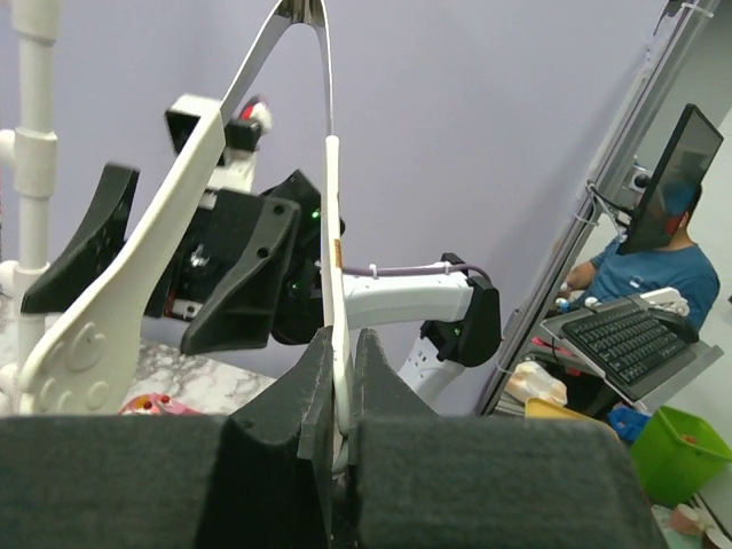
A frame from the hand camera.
Estimate the distance between the camera and pixel (x=369, y=352). Reply in plain English. Pixel (x=369, y=352) appears at a camera distance of 11.6 cm.
Depth to pixel (x=548, y=106), please. Reply in plain English. The depth at pixel (x=548, y=106) is 72.6 cm.
Which object has the greater depth, pixel (x=551, y=109) or pixel (x=167, y=492)? Reply in plain English. In terms of distance to the camera, between pixel (x=551, y=109) and pixel (x=167, y=492) the larger belongs to pixel (x=551, y=109).
Report the depth difference of pixel (x=671, y=532) with respect to pixel (x=223, y=299). Reply in plain English. Along the optical axis, pixel (x=671, y=532) is offset behind pixel (x=223, y=299) by 174.3 cm.
Are the camera and pixel (x=213, y=365) less than 69 cm apart? No.
Determine the distance from pixel (x=369, y=352) to pixel (x=551, y=109). Reply in plain English. The direct distance between pixel (x=369, y=352) and pixel (x=551, y=109) works out to 74.0 cm.
